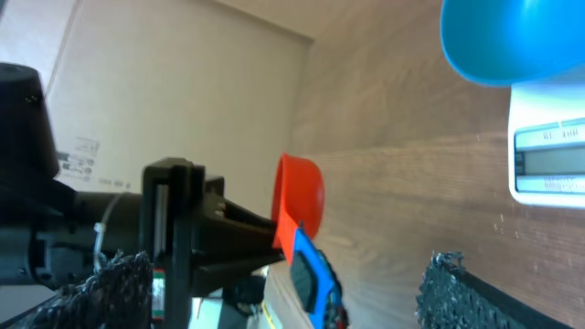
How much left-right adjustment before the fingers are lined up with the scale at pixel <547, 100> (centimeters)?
Approximately 20.7 cm right.
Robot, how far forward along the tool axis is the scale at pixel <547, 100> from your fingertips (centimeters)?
16.7 cm along the approach axis.
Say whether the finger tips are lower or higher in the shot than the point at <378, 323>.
In the shot, the finger tips appear higher than the point at <378, 323>.
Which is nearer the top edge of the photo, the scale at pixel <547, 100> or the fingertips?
The scale at pixel <547, 100> is closer to the top edge than the fingertips.
